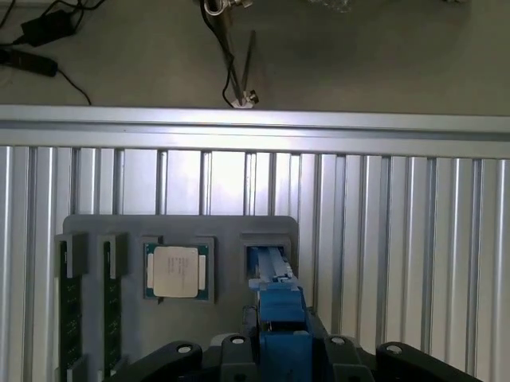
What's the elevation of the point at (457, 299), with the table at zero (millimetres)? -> Its height is 0 mm.
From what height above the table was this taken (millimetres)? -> The camera is at 278 mm.
